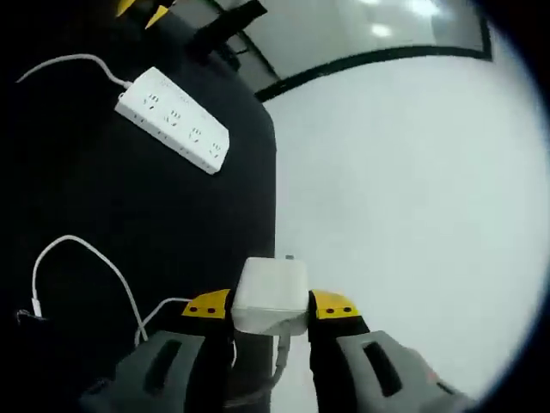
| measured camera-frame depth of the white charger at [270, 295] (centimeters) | 9.2 |
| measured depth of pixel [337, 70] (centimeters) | 62.2 |
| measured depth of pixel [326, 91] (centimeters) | 60.5 |
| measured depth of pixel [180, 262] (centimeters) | 21.5 |
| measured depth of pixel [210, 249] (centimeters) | 27.0 |
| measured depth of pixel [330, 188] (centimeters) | 44.1 |
